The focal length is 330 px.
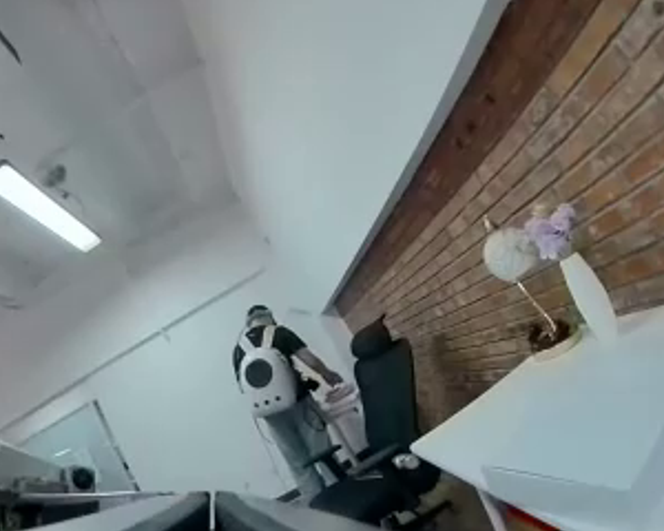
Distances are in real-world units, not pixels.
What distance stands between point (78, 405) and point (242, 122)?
314.5 centimetres

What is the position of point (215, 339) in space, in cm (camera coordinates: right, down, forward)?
(-110.2, 71.1, 304.6)

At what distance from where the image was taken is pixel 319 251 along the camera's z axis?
2.307m

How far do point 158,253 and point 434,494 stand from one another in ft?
10.720

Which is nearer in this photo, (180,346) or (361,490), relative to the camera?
(361,490)

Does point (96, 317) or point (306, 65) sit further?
point (96, 317)

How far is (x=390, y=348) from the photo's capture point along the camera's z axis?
1.648 meters

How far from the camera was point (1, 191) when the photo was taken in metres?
1.360

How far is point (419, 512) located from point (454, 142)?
1690mm

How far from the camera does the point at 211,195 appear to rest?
3.533m

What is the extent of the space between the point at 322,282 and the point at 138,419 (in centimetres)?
223.3

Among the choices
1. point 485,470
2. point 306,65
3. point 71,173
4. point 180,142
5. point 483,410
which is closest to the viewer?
point 485,470

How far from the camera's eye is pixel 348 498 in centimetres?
132.6

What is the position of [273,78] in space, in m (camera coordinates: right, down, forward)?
(-0.221, -0.869, 1.491)

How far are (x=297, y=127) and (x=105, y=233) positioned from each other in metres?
2.432

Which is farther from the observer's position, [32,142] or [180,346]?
[180,346]

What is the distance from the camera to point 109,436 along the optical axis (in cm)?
253.0

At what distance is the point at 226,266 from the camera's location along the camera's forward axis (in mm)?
3338

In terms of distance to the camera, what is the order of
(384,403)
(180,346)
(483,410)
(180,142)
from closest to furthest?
(483,410) → (384,403) → (180,142) → (180,346)

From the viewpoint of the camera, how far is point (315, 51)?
1.140m

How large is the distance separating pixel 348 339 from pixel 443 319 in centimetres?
164.9

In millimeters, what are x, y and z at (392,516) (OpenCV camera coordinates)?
(363, 1130, 1352)

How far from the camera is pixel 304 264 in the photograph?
2.796 meters
